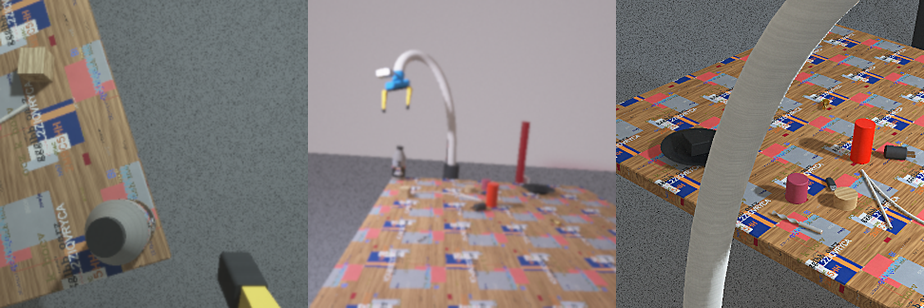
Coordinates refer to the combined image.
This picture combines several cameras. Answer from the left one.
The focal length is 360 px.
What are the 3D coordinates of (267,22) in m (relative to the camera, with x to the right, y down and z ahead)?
(0.372, -0.438, 1.223)

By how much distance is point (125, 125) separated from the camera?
1.451 ft

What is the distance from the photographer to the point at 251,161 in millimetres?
1177

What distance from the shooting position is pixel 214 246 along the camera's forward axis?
1158 millimetres

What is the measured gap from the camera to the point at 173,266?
1.161 m

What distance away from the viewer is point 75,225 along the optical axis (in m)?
0.434

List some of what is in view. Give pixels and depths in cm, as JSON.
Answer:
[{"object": "cube", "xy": [36, 65], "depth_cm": 42.5}, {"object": "bottle", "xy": [113, 235], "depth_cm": 28.2}]

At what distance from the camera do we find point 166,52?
1240 millimetres

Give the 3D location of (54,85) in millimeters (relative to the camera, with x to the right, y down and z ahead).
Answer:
(-129, -89, 456)

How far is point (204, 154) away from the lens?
119.1 centimetres

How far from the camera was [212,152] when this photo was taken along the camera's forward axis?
1.190 meters

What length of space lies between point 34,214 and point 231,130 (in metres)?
0.862
